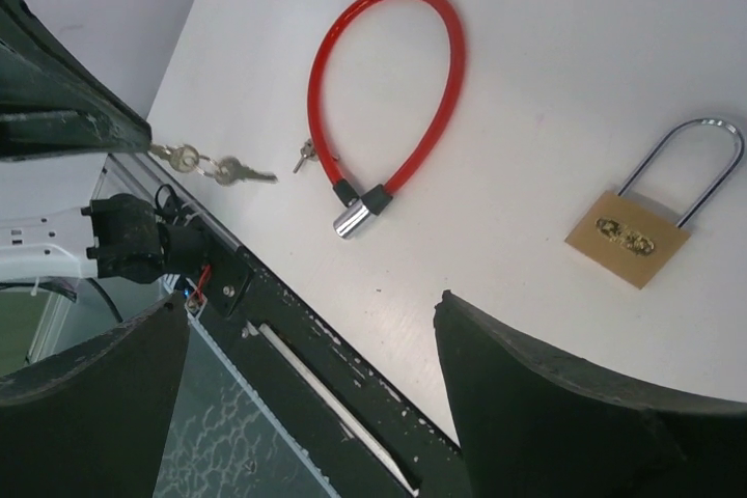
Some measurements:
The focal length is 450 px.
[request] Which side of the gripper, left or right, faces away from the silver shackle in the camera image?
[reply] left
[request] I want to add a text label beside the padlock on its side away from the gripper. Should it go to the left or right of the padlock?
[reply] right
